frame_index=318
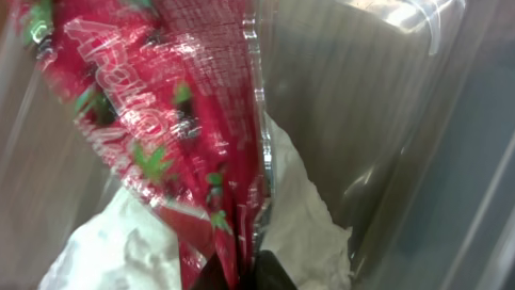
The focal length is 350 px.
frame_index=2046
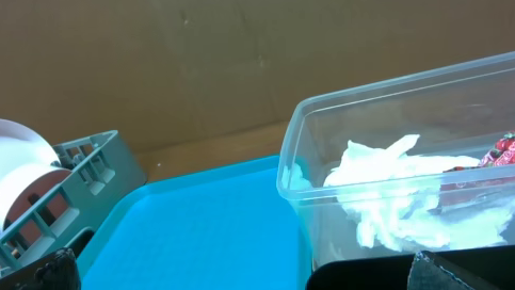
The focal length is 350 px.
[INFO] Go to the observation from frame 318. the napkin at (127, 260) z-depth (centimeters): 19.2
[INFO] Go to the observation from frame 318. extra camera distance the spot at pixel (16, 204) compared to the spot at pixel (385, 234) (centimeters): 3.2
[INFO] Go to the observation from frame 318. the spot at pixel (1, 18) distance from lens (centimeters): 23.8
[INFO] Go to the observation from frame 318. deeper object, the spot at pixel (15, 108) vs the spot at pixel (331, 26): spot at pixel (15, 108)
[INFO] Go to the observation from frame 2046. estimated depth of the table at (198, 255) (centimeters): 39.1
